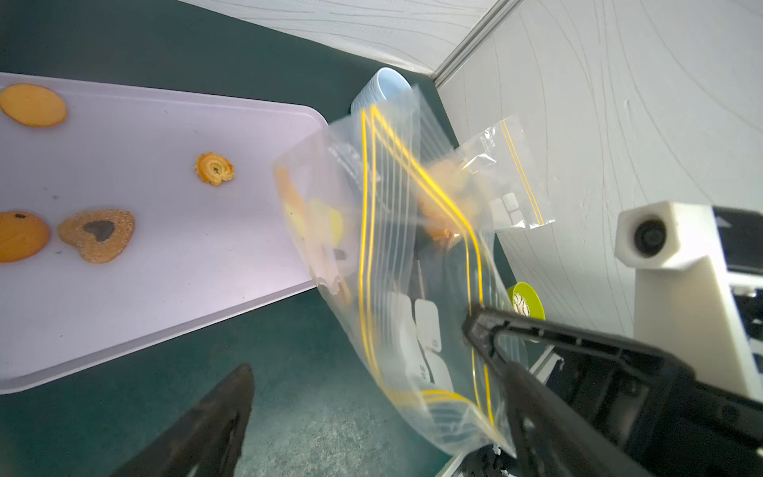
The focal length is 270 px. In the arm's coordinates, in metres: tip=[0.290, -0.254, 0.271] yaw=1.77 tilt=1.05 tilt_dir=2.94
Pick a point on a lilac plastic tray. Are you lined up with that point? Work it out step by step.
Lilac plastic tray: at (185, 268)
Where the gripper would land, going straight down: (243, 374)
Offset right in the image ≈ -0.078 m
Offset up in the image ≈ 0.094 m
Image right, in the arm's axes = (cos(yaw), sin(yaw)) = (cos(1.77), sin(1.77)) = (-0.198, 0.980)
Image up, in the arm's axes = (-sin(yaw), cos(yaw)) = (-0.980, -0.198)
Move = offset right * image right + offset up * image up = -0.078 * (-0.198, 0.980) + 0.094 * (-0.980, -0.198) = (-0.077, -0.095) m
Goal = tip + move = (0.290, -0.254) + (-0.077, -0.095) = (0.213, -0.349) m
Length of the move = sqrt((-0.077)^2 + (-0.095)^2) = 0.122 m
Lined up (within 0.02 m)? 0.122 >= 0.02, so no
